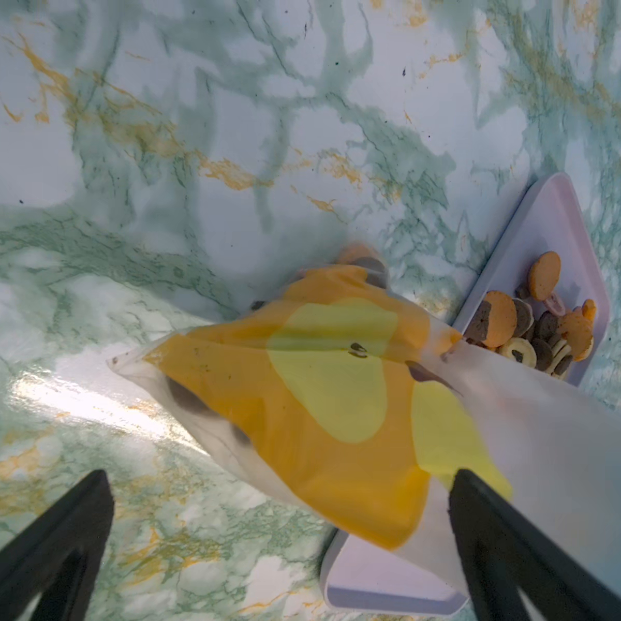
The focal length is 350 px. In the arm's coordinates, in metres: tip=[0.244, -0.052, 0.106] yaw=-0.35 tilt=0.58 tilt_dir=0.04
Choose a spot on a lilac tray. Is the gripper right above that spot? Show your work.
Lilac tray: at (545, 227)
Where the gripper would land: (173, 355)
Gap right in the picture ≈ 0.339 m
Gap up in the picture ≈ 0.044 m
Picture right, in the arm's axes = (cos(yaw), sin(yaw)) = (cos(-0.35), sin(-0.35)) = (0.939, -0.343)
Picture up, in the arm's axes = (-sin(yaw), cos(yaw)) = (0.343, 0.939)
Move = gap right × picture right + gap up × picture up = 0.339 × (0.939, -0.343) + 0.044 × (0.343, 0.939) = (0.333, -0.075) m
New position = tip + move = (0.244, -0.052) + (0.333, -0.075) = (0.577, -0.127) m
Distance to move = √(0.333² + (-0.075)²) = 0.341 m
Lined up (within 0.02 m)? 0.341 ≥ 0.02, so no
